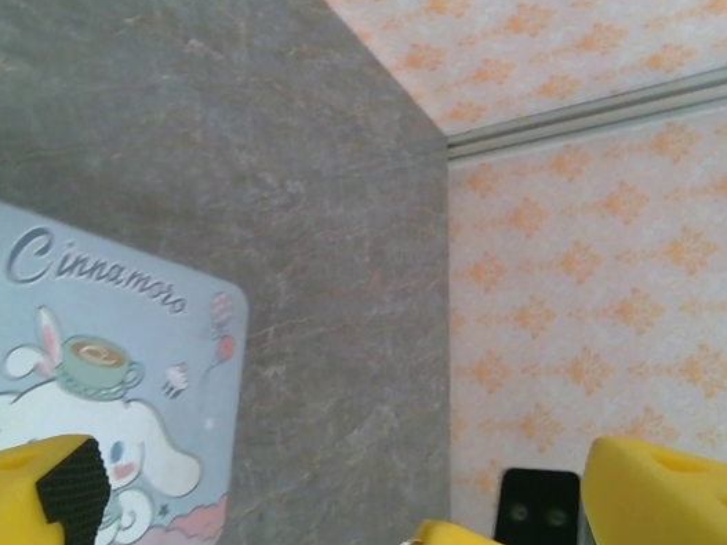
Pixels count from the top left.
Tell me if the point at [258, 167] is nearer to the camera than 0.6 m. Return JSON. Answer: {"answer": true}
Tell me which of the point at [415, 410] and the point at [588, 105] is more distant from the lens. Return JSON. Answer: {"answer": "point at [588, 105]"}
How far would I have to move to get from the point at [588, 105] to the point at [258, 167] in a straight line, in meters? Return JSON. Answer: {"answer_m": 0.519}
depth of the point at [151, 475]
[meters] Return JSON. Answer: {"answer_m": 0.224}
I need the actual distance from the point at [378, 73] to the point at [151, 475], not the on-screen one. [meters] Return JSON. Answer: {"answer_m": 0.519}
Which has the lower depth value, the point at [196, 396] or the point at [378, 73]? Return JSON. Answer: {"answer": "point at [196, 396]"}
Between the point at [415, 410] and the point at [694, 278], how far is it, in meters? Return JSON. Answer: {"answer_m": 0.367}
